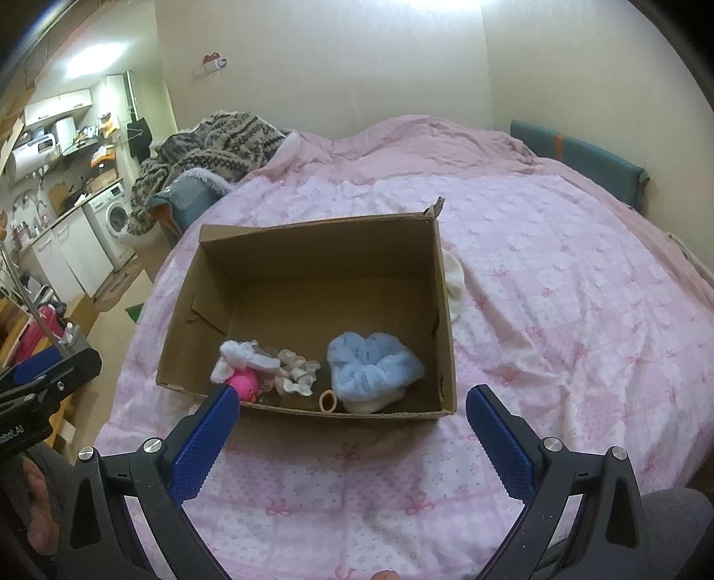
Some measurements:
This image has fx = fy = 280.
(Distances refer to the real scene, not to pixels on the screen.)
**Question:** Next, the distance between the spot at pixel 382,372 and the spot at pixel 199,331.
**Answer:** It's about 225 millimetres.

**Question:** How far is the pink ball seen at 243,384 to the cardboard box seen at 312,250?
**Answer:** Roughly 168 millimetres in a straight line.

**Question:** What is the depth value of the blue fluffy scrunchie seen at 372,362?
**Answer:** Approximately 270 millimetres.

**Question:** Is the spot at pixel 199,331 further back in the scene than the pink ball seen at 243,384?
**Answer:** Yes.

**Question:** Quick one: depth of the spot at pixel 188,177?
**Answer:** Its depth is about 576 millimetres.

